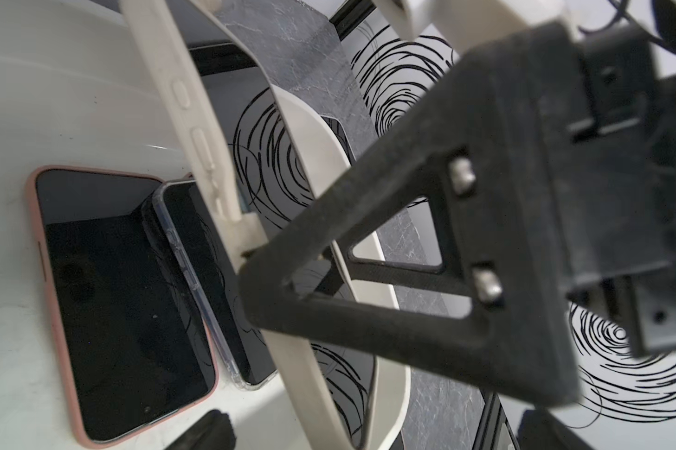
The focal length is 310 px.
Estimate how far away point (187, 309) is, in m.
0.211
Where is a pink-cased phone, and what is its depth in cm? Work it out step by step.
Location: (124, 301)
Endpoints: (94, 170), (151, 426)
Size in the image = sqrt((151 - 94)^2 + (426 - 170)^2) = 262 px
True size: about 14.8 cm
Distance from the camera = focal length * true size / size in the image = 310 * 14.8 / 262 = 17.5 cm
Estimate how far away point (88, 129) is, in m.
0.204
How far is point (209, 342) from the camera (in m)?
0.216
